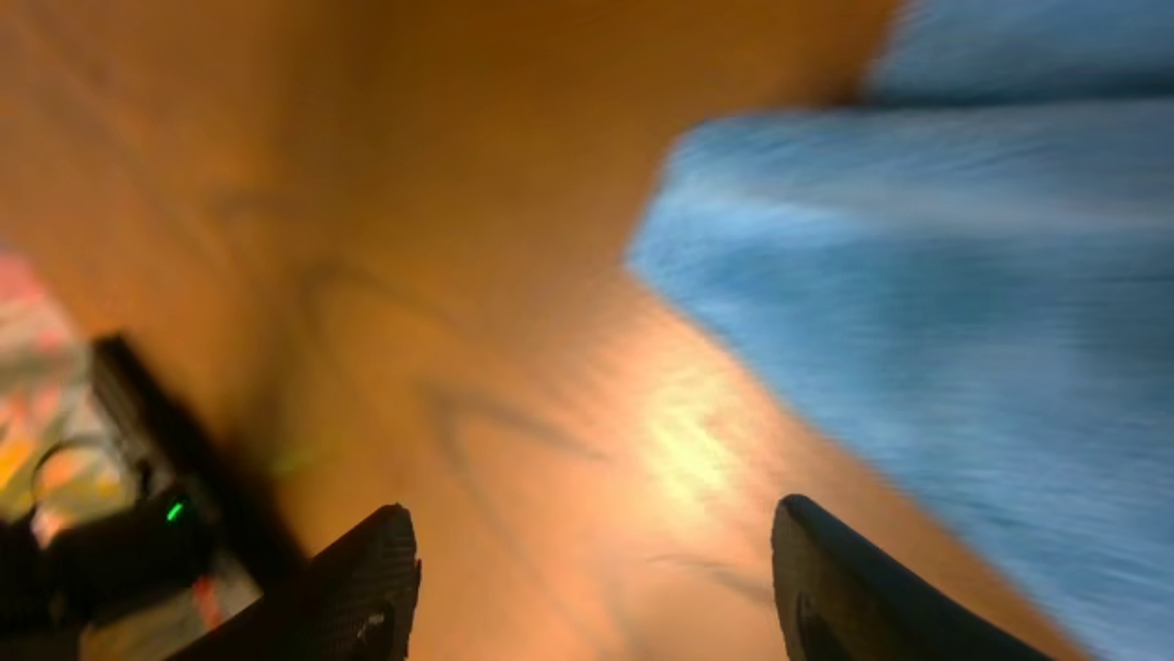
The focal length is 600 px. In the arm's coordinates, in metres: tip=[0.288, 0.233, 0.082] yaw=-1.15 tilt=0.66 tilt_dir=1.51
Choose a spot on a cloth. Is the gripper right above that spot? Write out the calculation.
Cloth: at (910, 245)
Spot straight below the gripper: (769, 409)
Error right in the image: about 0.034 m
Error up in the image: about 0.048 m
Image right, in the arm's axes = (cos(yaw), sin(yaw)) = (cos(-1.15), sin(-1.15)) = (0.408, -0.913)
Image up, in the arm's axes = (-sin(yaw), cos(yaw)) = (0.913, 0.408)
Move = error right * image right + error up * image up = 0.034 * (0.408, -0.913) + 0.048 * (0.913, 0.408) = (0.058, -0.011) m
Goal = tip + move = (0.288, 0.233) + (0.058, -0.011) = (0.346, 0.222) m
Distance to move = sqrt(0.058^2 + (-0.011)^2) = 0.059 m
Lined up (within 0.02 m)? 0.059 >= 0.02, so no
